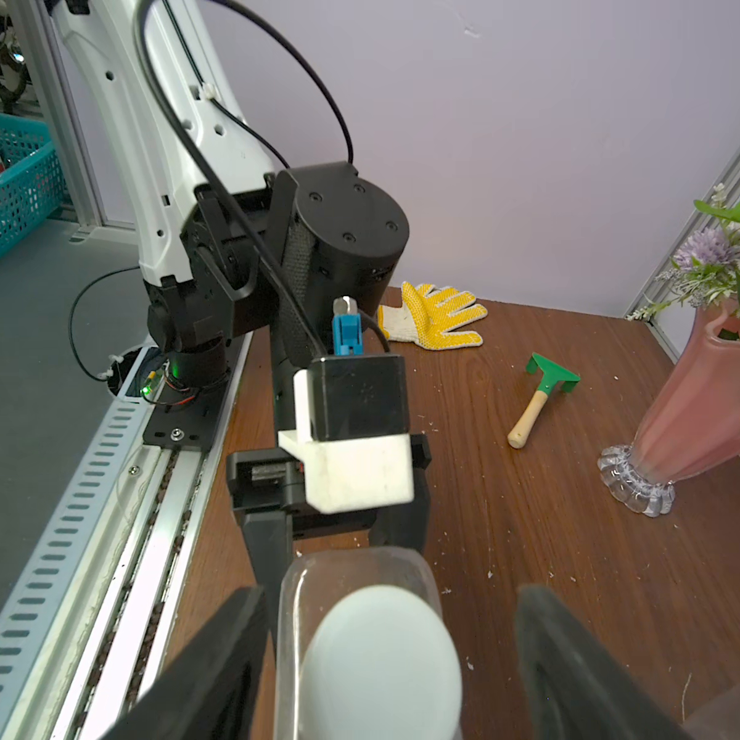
Move the end effector until it points at the plain white bottle cap at (380, 669) — how far in each direction, sideways and vertical? No need to be exact.
1 millimeter to the right and 4 millimeters down
